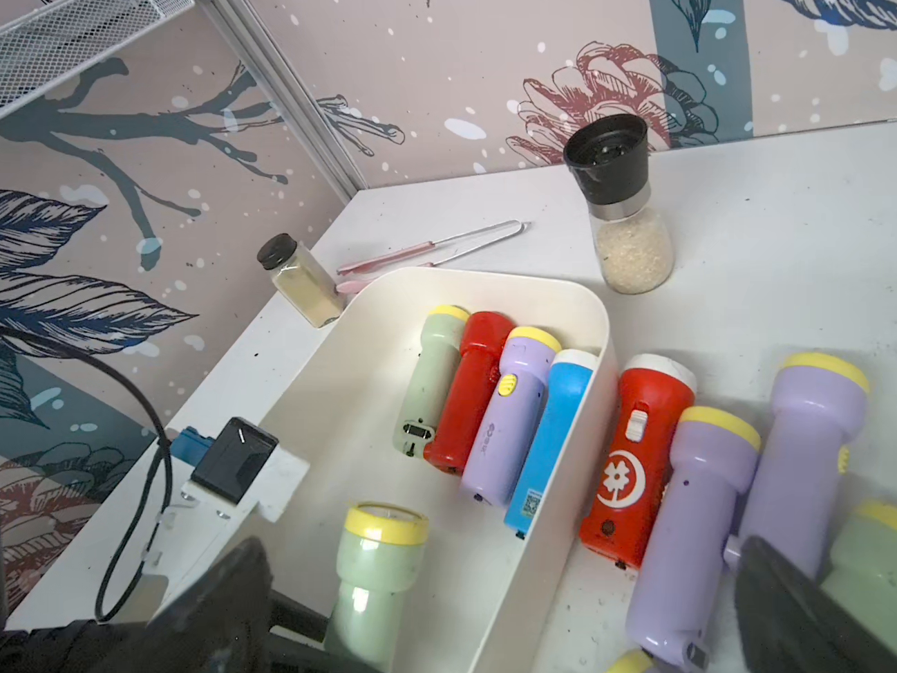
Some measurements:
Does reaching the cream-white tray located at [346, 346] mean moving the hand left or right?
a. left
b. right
a. left
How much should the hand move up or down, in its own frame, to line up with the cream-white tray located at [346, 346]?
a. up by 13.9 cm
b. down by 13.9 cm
b. down by 13.9 cm
